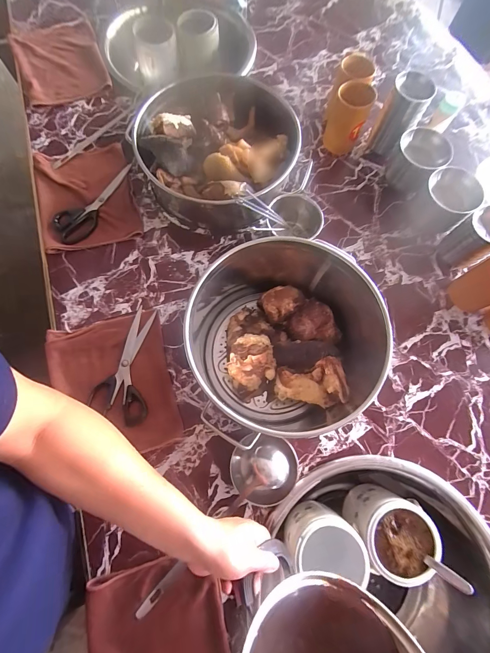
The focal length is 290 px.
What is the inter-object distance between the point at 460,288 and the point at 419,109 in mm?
408

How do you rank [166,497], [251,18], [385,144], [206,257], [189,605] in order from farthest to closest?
[251,18]
[385,144]
[206,257]
[189,605]
[166,497]

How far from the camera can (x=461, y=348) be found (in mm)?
608

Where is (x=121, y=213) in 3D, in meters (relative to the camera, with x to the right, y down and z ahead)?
(-0.286, -0.261, 0.666)

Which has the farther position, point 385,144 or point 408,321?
point 385,144

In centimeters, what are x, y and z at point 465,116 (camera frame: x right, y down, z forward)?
(62.1, -59.3, 80.8)

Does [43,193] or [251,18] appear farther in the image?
[251,18]

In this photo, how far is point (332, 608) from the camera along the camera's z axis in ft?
1.639

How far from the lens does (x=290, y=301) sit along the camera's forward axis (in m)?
0.664

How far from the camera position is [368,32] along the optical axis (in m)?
0.901

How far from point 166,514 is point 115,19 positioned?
3.937 feet

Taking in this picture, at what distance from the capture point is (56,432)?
318mm

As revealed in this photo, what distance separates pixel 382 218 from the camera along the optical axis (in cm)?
70.0

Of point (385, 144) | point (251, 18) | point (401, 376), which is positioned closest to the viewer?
point (401, 376)

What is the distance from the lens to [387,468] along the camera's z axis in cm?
52.7

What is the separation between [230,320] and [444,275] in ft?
1.673

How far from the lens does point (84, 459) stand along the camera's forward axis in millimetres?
324

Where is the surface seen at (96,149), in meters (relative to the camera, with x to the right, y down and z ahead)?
(-0.370, -0.440, 0.714)

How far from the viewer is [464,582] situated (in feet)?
1.486

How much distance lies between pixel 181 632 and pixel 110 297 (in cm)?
59.9

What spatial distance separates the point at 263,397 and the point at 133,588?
1.328ft

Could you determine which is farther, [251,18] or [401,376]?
[251,18]

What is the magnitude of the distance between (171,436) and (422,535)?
480 millimetres
